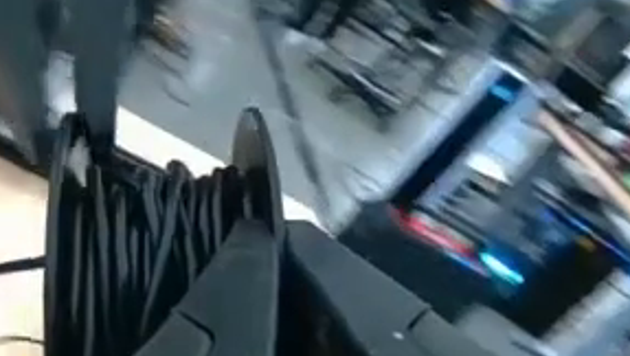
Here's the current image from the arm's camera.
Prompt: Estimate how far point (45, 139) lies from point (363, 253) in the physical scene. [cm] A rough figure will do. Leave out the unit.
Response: 211

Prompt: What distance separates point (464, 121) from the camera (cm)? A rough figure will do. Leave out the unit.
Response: 237

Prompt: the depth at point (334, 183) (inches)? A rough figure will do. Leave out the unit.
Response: 128

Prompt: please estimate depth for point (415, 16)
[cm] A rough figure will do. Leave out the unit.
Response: 430

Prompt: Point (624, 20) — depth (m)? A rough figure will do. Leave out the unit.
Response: 3.95

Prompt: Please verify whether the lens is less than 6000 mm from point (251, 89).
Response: yes

